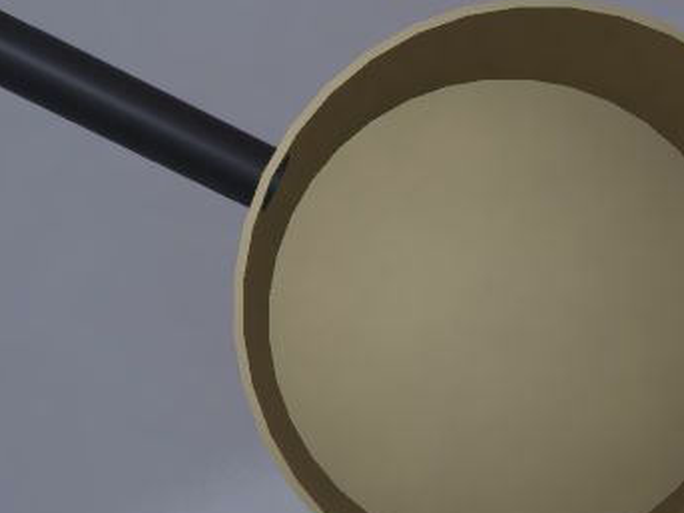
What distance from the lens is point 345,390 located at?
62.0 centimetres

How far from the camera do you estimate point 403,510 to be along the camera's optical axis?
0.62 m

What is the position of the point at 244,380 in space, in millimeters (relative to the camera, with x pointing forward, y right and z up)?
(510, -31, -40)

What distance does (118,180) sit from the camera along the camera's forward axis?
630 millimetres

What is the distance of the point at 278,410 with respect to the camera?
57.6 centimetres

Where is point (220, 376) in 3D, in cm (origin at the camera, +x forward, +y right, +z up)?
(62.5, -4.8, -4.7)

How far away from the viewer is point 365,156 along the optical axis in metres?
0.63

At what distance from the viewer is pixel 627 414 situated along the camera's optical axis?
2.031 ft

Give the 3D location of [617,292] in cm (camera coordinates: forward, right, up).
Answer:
(62.3, 10.8, -1.4)

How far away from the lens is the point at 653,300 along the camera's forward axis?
62.2cm

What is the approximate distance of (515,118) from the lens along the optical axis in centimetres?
62.8

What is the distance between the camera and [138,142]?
1.680 feet
